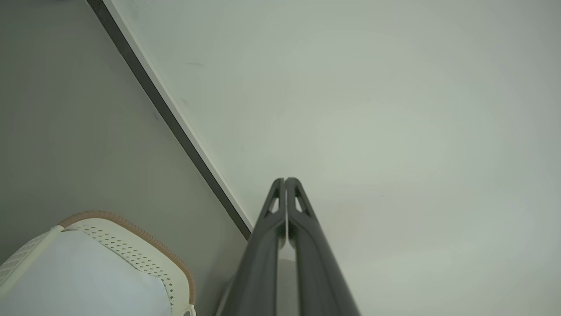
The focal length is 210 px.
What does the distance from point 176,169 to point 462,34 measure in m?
0.858

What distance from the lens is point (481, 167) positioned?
649mm

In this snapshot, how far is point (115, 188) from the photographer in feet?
1.621

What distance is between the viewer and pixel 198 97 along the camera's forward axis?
2.085 feet

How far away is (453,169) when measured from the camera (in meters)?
0.665

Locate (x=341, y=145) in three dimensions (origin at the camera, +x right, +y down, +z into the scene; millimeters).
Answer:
(189, -72, 668)

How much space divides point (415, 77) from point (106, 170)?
793 millimetres

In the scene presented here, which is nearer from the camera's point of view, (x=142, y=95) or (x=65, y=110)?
(x=65, y=110)

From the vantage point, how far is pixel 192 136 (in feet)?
2.301

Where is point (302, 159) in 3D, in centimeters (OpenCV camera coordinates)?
(7.3, -3.0, 71.3)

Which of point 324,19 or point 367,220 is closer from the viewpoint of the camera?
point 324,19

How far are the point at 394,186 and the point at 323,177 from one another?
0.246 meters

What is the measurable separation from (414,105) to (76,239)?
2.635 feet

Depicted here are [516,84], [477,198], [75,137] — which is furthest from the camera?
[477,198]

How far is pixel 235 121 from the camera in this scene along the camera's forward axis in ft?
2.183

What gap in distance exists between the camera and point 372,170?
0.704 metres

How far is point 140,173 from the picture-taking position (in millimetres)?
567

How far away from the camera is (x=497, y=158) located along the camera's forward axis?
2.050ft

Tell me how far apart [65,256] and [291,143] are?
568 millimetres

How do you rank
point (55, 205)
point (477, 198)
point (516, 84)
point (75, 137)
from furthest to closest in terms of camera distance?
point (477, 198) → point (516, 84) → point (75, 137) → point (55, 205)

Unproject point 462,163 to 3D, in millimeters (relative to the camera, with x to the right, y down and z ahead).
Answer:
(571, -13, 652)

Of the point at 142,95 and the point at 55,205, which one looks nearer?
the point at 55,205

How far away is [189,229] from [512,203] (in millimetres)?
1102
